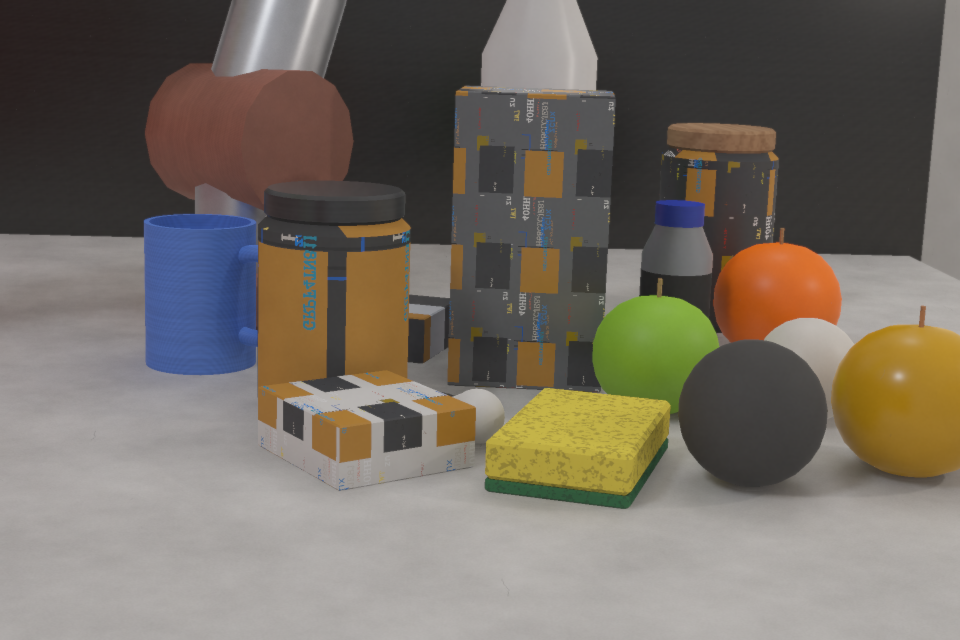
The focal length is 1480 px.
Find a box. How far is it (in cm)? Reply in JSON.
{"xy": [529, 236], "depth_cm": 83.5}
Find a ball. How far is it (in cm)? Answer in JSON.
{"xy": [752, 413], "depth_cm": 65.3}
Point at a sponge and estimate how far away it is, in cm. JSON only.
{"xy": [579, 448], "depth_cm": 65.3}
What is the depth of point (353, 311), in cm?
75.4
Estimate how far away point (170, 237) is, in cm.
84.6
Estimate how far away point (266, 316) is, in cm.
76.9
